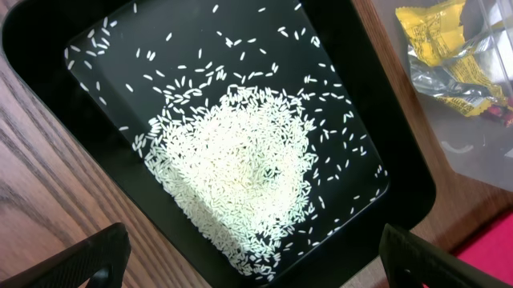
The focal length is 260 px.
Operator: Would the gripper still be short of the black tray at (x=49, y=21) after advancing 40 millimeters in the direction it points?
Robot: Yes.
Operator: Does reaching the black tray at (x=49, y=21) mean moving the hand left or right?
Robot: Left.
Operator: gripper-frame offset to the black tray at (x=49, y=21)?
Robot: Left by 116 millimeters, up by 71 millimeters, forward by 90 millimeters.
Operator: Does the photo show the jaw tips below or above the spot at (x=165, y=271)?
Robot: Above.
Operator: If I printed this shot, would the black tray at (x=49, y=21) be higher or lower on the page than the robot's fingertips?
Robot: Higher.
